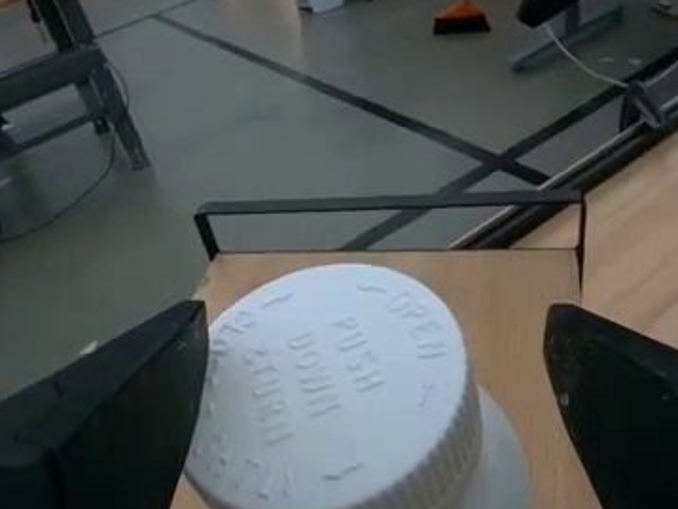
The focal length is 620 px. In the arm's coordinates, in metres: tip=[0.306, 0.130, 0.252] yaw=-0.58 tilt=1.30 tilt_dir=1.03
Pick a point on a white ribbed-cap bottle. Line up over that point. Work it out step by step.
White ribbed-cap bottle: pixel (345, 415)
Spot straight below the gripper: below the image
Gap right in the image ≈ -0.007 m
Gap up in the image ≈ -0.018 m (measured parallel to the ground, though from here the point appears above the landing spot)
Image right, in the arm's axes = (cos(yaw), sin(yaw)) = (cos(-0.58), sin(-0.58)) = (0.836, -0.548)
Image up, in the arm's axes = (-sin(yaw), cos(yaw)) = (0.548, 0.836)
Move = gap right × image right + gap up × image up = -0.007 × (0.836, -0.548) + (-0.018) × (0.548, 0.836) = (-0.016, -0.011) m
New position = tip + move = (0.306, 0.130) + (-0.016, -0.011) = (0.290, 0.119) m
Distance to move = √((-0.016)² + (-0.011)²) = 0.019 m
Lined up already (within 0.02 m)? 0.019 < 0.02, so yes
